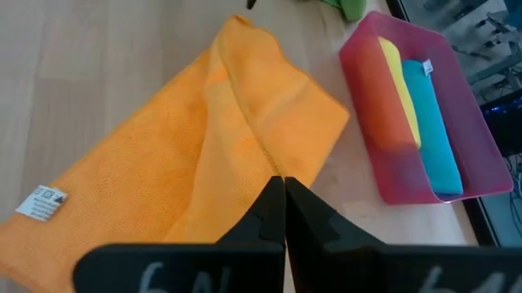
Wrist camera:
Q: For the orange towel at (241, 123) to end up at the white care label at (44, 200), does it shift right or left?
A: Left.
Q: width of the white care label less than 4 cm? Yes or no?
A: Yes.
